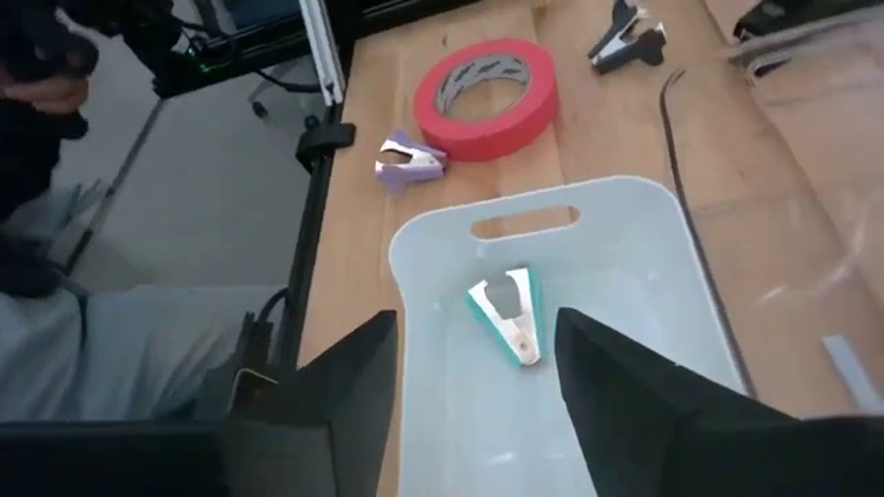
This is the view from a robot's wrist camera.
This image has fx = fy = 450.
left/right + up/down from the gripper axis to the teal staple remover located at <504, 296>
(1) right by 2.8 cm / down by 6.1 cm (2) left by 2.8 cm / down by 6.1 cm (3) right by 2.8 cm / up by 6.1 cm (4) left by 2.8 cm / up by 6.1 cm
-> 1
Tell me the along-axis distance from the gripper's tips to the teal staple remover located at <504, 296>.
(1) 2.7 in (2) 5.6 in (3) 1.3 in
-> 2
